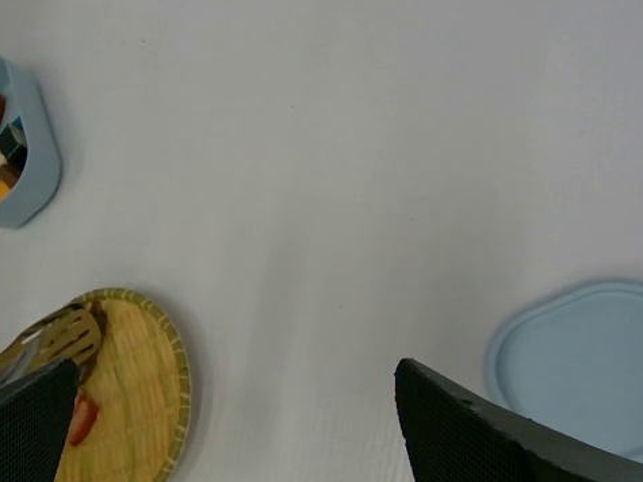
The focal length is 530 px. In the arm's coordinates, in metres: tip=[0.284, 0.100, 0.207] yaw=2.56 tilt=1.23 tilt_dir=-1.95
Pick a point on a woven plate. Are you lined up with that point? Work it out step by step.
Woven plate: pixel (111, 475)
Where the gripper would land if it went straight down: (396, 416)
Error right in the image ≈ -0.209 m
Error up in the image ≈ -0.037 m
Image right, in the arm's axes = (cos(yaw), sin(yaw)) = (cos(2.56), sin(2.56)) = (-0.836, 0.549)
Image up, in the arm's axes = (-sin(yaw), cos(yaw)) = (-0.549, -0.836)
Move = error right × image right + error up × image up = -0.209 × (-0.836, 0.549) + (-0.037) × (-0.549, -0.836) = (0.195, -0.084) m
New position = tip + move = (0.284, 0.100) + (0.195, -0.084) = (0.479, 0.016) m
Length of the move = √(0.195² + (-0.084)²) = 0.212 m
Lined up (within 0.02 m)? 0.212 ≥ 0.02, so no
